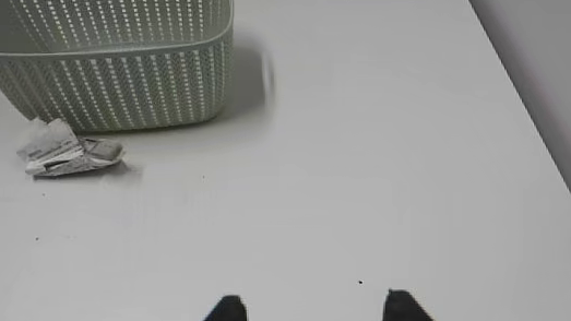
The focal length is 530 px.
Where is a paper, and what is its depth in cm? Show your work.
Position in the image: (52, 153)
Endpoints: (22, 147), (121, 147)
Span in pixels = 121 − 22 = 99 px
Actual span ≈ 8.1 cm
Depth = focal length × actual span / span in pixels = 530 × 8.1 / 99 = 43.4 cm
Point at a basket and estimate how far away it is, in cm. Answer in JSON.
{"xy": [94, 55], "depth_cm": 40.0}
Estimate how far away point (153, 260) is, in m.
0.396
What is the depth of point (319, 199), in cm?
43.6
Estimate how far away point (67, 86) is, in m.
0.422
